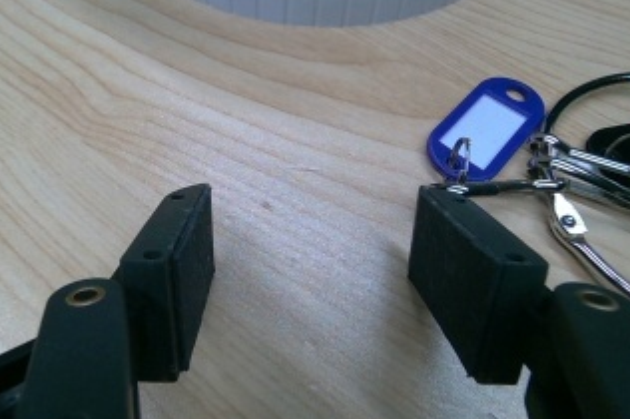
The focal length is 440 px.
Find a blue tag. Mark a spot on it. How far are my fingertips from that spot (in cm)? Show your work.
Where the fingertips would meet: at (312, 230), depth ≈ 11.2 cm
Blue tag: at (485, 124), depth ≈ 12.8 cm
Ahead = object depth − fingertip depth = 12.8 − 11.2 = 1.6 cm
Right of the fingertips ≈ 5.3 cm
Down from the fingertips ≈ -3.0 cm
Straight-line distance = √(ahead² + right² + down²) = √(1.6² + 5.3² + (-3.0)²) = 6.3 cm
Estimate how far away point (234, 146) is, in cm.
12.7
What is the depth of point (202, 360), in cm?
9.8
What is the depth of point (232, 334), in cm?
10.1
